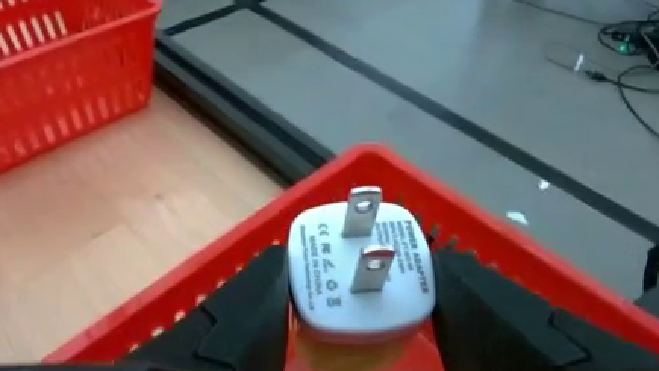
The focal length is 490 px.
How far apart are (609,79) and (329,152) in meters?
2.15

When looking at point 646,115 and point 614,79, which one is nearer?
point 646,115

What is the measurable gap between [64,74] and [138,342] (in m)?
0.14

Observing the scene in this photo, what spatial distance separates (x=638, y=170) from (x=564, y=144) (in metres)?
0.23

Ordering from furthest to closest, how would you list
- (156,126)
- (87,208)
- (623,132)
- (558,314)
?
(623,132), (156,126), (87,208), (558,314)

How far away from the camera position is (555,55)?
2.11 metres

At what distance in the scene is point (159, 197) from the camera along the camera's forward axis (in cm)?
21.8

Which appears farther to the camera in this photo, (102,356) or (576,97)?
(576,97)

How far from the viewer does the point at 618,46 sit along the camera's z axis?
2210 mm

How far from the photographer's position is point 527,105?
1.84m

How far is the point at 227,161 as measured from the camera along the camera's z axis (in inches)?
9.37

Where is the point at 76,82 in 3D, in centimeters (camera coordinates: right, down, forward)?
(-11.4, -4.6, 21.4)

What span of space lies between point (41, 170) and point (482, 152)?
154.4 centimetres

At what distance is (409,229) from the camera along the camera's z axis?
10.4 centimetres

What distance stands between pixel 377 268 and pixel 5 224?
0.601ft

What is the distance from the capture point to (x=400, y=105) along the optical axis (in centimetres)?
178.1

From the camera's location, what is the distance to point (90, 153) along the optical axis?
0.23 m

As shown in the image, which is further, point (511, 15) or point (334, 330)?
point (511, 15)

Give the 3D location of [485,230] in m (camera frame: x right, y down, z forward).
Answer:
(0.044, 0.013, 0.140)

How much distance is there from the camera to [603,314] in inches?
5.00

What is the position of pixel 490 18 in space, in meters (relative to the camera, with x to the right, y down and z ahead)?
(0.747, -0.779, 2.317)

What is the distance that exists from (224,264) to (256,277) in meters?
0.05

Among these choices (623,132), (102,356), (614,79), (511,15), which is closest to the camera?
(102,356)
